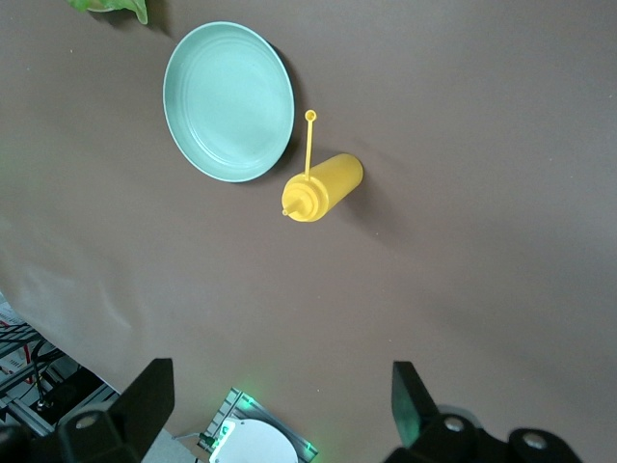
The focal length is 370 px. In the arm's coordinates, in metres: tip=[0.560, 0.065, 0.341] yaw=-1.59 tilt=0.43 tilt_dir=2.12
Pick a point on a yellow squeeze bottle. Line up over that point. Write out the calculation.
Yellow squeeze bottle: at (313, 192)
Where the gripper would land: (398, 193)
Gap right in the image ≈ -0.061 m
Gap up in the image ≈ 0.029 m
Image right, in the arm's axes = (cos(yaw), sin(yaw)) = (cos(-1.59), sin(-1.59)) = (-0.019, -1.000)
Image up, in the arm's axes = (-sin(yaw), cos(yaw)) = (1.000, -0.019)
Move = gap right × image right + gap up × image up = -0.061 × (-0.019, -1.000) + 0.029 × (1.000, -0.019) = (0.030, 0.060) m
Target = tip + move = (0.560, 0.065) + (0.030, 0.060) = (0.590, 0.125) m
Distance to move = √(0.030² + 0.060²) = 0.067 m
Lined up to begin with (within 0.02 m)? 0.067 ≥ 0.02, so no
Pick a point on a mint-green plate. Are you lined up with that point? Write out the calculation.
Mint-green plate: at (228, 94)
Where the gripper would land: (398, 193)
Gap right in the image ≈ -0.235 m
Gap up in the image ≈ 0.120 m
Image right, in the arm's axes = (cos(yaw), sin(yaw)) = (cos(-1.59), sin(-1.59)) = (-0.019, -1.000)
Image up, in the arm's axes = (-sin(yaw), cos(yaw)) = (1.000, -0.019)
Move = gap right × image right + gap up × image up = -0.235 × (-0.019, -1.000) + 0.120 × (1.000, -0.019) = (0.124, 0.233) m
Target = tip + move = (0.560, 0.065) + (0.124, 0.233) = (0.684, 0.298) m
Distance to move = √(0.124² + 0.233²) = 0.264 m
Lined up (within 0.02 m)? 0.264 ≥ 0.02, so no
